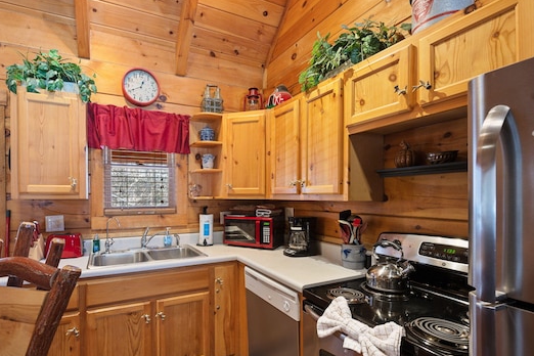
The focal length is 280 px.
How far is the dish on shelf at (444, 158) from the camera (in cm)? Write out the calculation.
Endpoints: (425, 158), (457, 155)
Actual size ≈ 15.1 cm
Size in pixels = √((457 - 425)² + (158 - 155)²) = 32 px
Depth = focal length · actual size / size in pixels = 280 · 15.1 / 32 = 132.1 cm
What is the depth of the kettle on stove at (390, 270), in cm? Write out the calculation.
Endpoints: (393, 240), (393, 294)
Actual size ≈ 26.3 cm
Size in pixels = 294 - 240 = 54 px
Depth = focal length · actual size / size in pixels = 280 · 26.3 / 54 = 136.4 cm
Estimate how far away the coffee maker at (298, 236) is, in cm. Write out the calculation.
Endpoints: (300, 216), (300, 256)
Actual size ≈ 30.2 cm
Size in pixels = 256 - 216 = 40 px
Depth = focal length · actual size / size in pixels = 280 · 30.2 / 40 = 211.4 cm
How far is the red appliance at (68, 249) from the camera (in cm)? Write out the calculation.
Endpoints: (45, 246), (83, 245)
Actual size ≈ 28.3 cm
Size in pixels = √((83 - 45)² + (246 - 245)²) = 38 px
Depth = focal length · actual size / size in pixels = 280 · 28.3 / 38 = 208.5 cm
